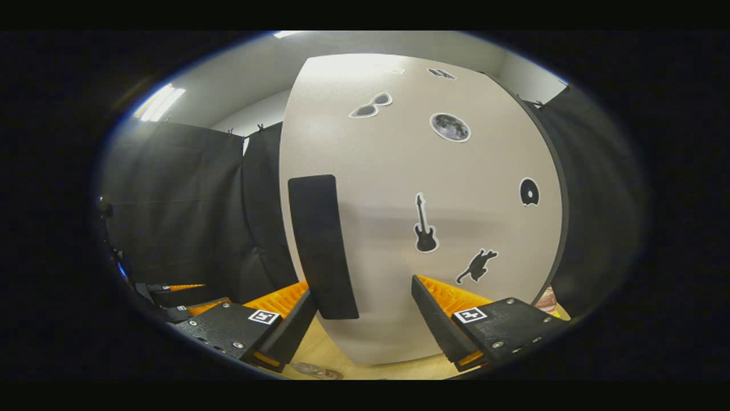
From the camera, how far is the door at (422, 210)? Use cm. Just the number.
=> 13.9
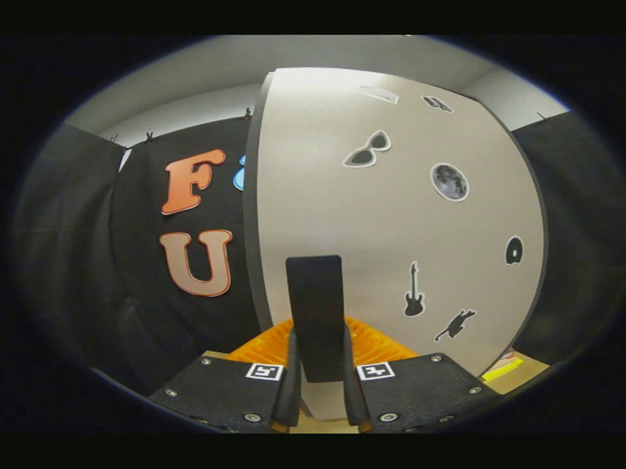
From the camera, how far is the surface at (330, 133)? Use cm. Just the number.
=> 17.1
